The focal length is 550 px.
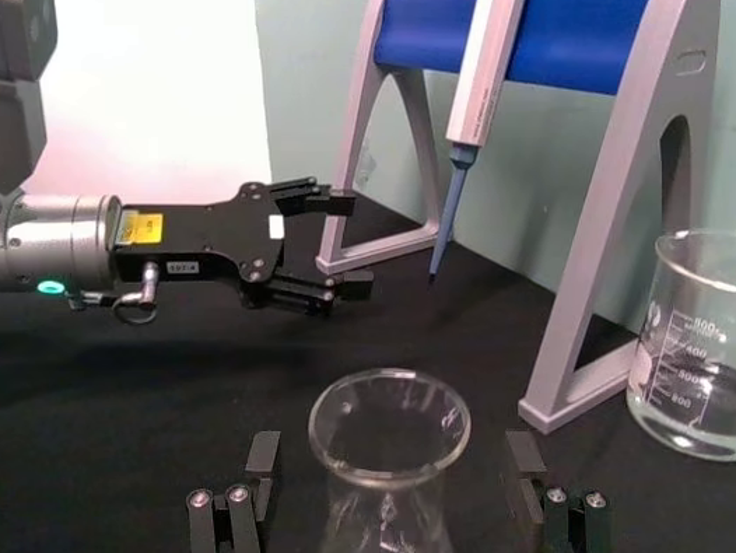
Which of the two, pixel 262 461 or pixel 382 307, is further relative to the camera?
pixel 382 307

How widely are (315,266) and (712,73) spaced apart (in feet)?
1.281

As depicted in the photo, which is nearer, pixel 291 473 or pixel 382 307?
pixel 291 473

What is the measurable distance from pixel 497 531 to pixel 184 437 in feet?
0.653

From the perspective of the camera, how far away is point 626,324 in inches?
18.43

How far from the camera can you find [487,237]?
59.5 cm

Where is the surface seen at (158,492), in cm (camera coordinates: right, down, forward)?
(-11.9, 12.3, 31.3)

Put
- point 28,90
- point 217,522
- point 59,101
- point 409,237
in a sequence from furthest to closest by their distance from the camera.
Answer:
point 59,101 → point 409,237 → point 28,90 → point 217,522

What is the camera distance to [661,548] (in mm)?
278

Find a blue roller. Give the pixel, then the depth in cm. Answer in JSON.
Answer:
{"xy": [558, 23], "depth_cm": 33.8}

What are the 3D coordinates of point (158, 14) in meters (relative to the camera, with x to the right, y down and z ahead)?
(-0.339, -0.425, 0.884)

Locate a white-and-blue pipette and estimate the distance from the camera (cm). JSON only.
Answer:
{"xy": [483, 63], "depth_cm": 35.9}

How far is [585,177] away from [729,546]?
294 millimetres

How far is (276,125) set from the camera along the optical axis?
1002 millimetres

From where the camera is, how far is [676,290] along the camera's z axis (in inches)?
12.11

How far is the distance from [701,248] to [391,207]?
0.446m

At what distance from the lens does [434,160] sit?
588 mm

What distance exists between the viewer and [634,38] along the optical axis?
299mm

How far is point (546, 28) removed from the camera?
1.135ft
